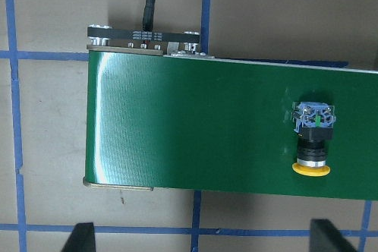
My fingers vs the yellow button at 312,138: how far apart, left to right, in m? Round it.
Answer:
Best guess: 0.14 m right.
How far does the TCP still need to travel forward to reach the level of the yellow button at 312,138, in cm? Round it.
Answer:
Something like 22 cm.
